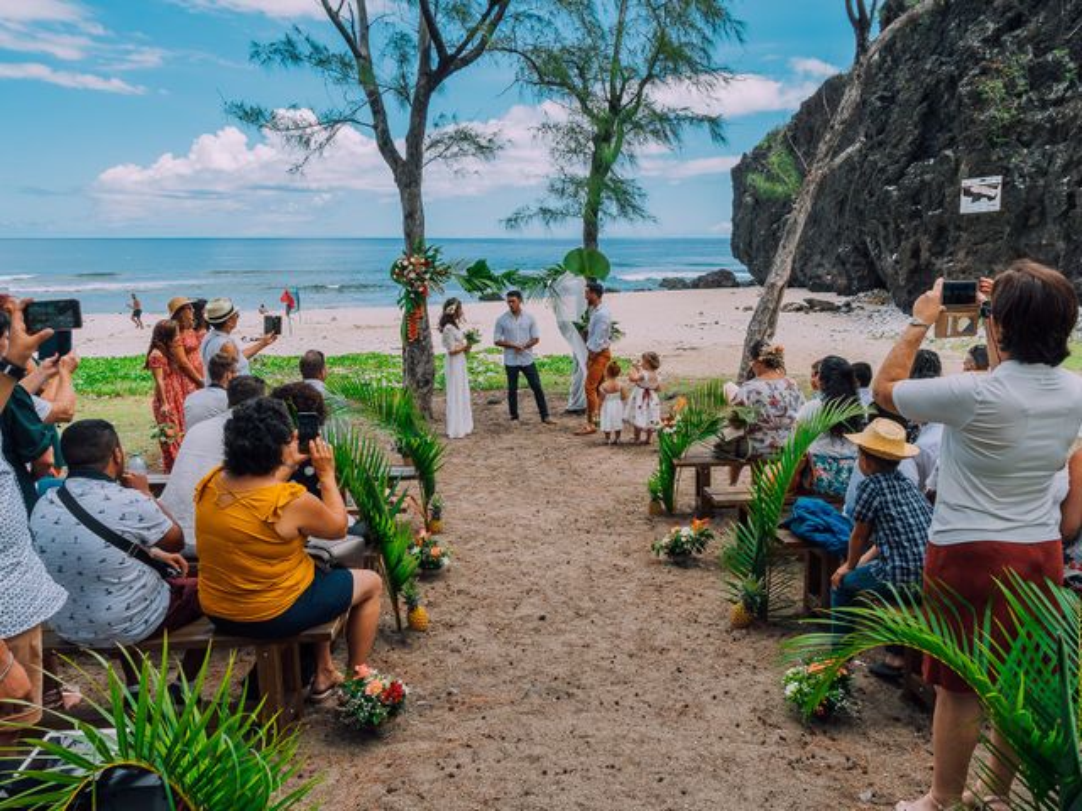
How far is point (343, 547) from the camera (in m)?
4.906
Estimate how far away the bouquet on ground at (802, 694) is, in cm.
426.2
